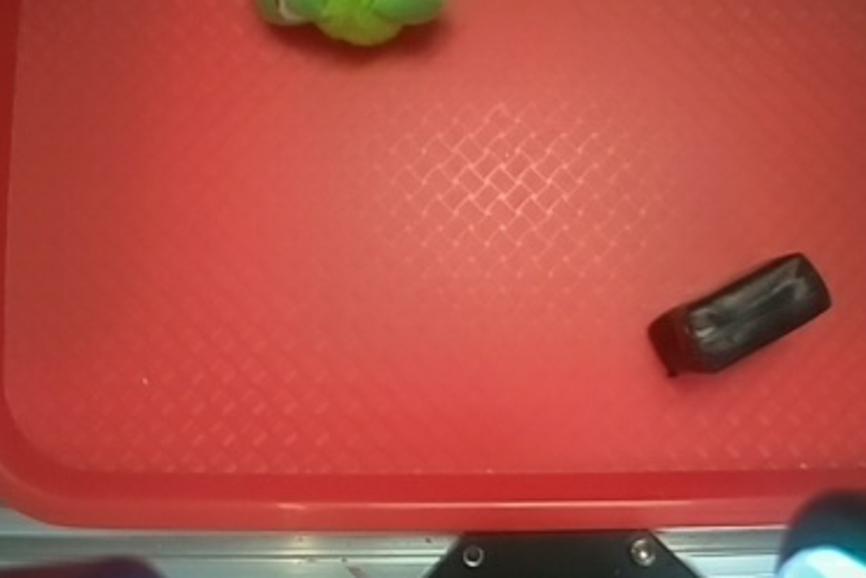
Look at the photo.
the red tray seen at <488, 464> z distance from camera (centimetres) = 28
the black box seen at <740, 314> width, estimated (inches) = 1
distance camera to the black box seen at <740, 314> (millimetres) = 253
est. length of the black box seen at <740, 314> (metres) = 0.06
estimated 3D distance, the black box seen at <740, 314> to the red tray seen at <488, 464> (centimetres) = 10
